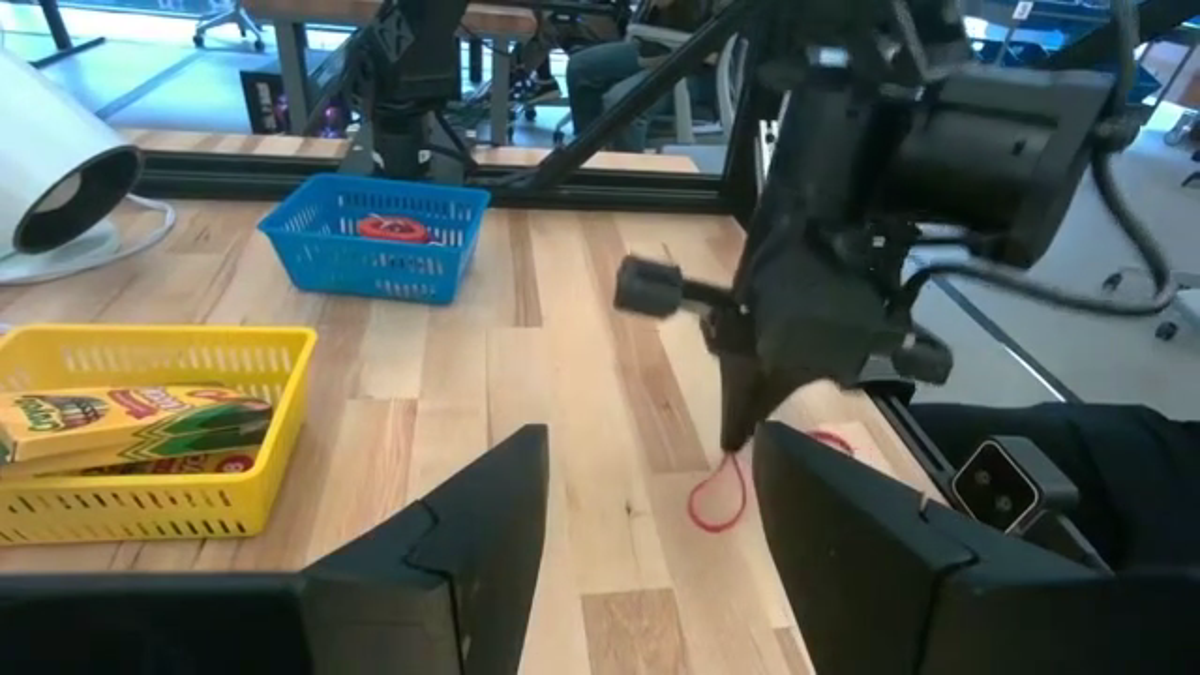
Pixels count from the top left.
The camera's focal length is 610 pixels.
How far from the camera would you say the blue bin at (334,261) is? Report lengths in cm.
45.4 cm.
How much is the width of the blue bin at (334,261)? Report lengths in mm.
154 mm.
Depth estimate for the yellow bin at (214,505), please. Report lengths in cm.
27.3 cm.
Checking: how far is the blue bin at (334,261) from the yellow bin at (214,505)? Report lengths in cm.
22.7 cm.
